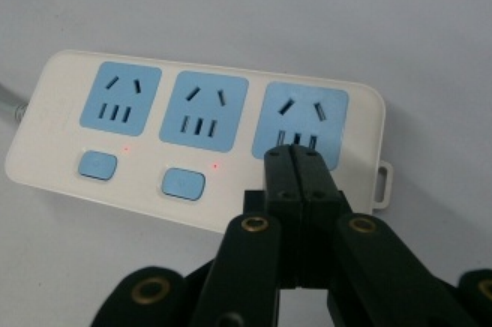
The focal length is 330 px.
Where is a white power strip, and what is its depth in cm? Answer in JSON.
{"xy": [147, 135], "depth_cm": 14.1}
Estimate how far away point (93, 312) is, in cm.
15.3
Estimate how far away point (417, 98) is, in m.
0.151
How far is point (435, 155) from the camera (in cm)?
14.4
